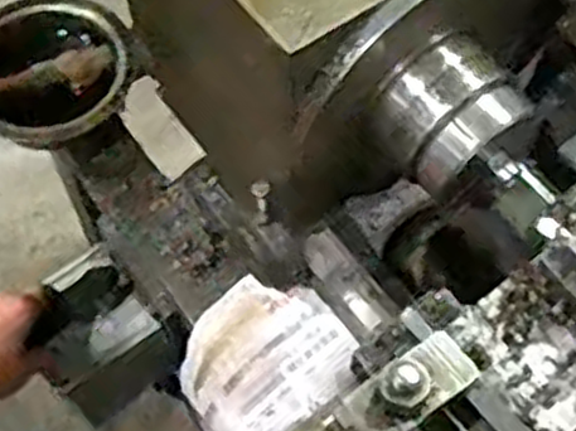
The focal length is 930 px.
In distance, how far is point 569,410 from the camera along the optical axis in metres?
0.423

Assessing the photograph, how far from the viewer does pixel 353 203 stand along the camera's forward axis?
1.868 ft

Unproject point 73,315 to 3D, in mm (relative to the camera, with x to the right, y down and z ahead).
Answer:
(-159, 74, 692)

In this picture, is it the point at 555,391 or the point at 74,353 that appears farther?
the point at 74,353

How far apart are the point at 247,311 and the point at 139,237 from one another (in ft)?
0.407

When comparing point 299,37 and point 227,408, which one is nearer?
point 299,37

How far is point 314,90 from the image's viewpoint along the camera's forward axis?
428 mm

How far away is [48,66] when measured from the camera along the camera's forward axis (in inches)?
28.01

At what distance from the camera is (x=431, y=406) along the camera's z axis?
38.4cm

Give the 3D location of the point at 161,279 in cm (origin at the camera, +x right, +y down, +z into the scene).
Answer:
(-9.3, 4.7, 68.6)

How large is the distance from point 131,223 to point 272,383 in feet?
0.583

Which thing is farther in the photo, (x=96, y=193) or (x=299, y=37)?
(x=96, y=193)

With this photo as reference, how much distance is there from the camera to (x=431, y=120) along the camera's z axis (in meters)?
0.443

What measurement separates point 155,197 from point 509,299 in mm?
341

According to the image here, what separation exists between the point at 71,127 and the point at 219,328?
0.601 feet

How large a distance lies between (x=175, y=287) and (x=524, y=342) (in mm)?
311

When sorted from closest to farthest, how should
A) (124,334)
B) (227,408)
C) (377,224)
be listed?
(377,224) < (227,408) < (124,334)

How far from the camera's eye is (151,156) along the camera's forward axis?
748mm

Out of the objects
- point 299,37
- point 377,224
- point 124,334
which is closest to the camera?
point 299,37

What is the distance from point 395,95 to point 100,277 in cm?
33.3

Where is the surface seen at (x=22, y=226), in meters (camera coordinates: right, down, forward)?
(-0.441, 0.018, 1.537)

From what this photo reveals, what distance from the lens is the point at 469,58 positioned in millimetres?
445

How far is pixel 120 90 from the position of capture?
0.698 meters
